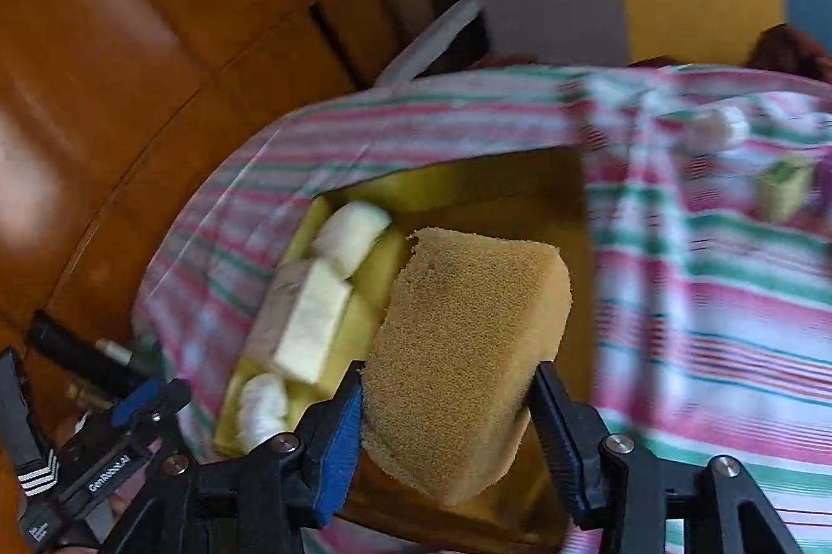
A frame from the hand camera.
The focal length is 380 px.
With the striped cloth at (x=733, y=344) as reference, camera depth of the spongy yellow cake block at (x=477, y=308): closer.
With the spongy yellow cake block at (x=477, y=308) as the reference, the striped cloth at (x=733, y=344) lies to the right in the picture.
